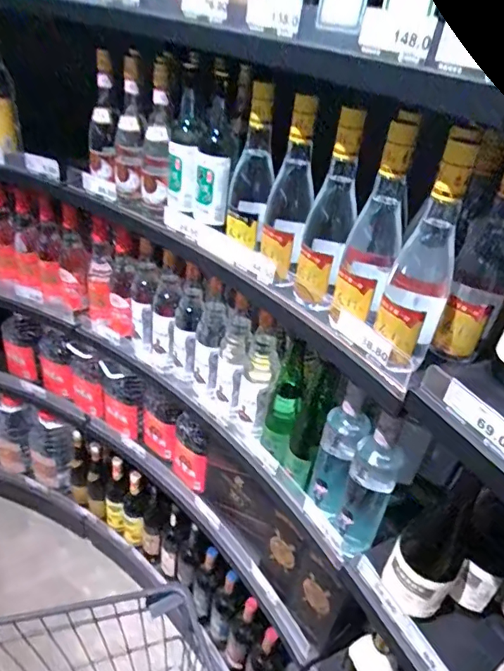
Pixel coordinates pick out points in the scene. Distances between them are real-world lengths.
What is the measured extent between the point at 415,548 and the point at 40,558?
4.495ft

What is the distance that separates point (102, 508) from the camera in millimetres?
1555

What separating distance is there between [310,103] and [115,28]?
0.425 meters

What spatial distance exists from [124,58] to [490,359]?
76.0 cm

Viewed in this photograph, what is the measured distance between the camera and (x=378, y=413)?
69.7 cm

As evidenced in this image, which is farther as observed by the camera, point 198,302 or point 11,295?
point 11,295

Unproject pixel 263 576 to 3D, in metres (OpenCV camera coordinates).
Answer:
(0.024, 0.505, 1.043)

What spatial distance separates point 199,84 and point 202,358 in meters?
0.491

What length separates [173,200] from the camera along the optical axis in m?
0.889

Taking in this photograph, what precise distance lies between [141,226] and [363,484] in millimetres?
647

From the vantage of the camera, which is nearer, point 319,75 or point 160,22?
point 319,75

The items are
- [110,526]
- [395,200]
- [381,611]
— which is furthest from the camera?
[110,526]

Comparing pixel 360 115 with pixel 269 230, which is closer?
pixel 360 115

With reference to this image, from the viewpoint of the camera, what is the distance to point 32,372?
4.909ft

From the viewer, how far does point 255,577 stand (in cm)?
105.7

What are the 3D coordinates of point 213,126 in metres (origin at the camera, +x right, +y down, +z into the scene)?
(-0.061, -0.331, 0.788)

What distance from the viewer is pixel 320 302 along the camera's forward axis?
71.8 centimetres

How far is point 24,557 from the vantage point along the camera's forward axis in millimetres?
1622

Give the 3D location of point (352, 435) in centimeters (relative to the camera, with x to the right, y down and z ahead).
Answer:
(15.0, 14.9, 74.6)

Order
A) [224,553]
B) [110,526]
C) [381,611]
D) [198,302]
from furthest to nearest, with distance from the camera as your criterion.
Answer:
1. [110,526]
2. [224,553]
3. [198,302]
4. [381,611]

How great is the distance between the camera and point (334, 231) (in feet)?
2.243

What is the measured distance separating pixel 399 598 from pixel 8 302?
1158 millimetres

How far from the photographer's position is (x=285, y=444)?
882mm
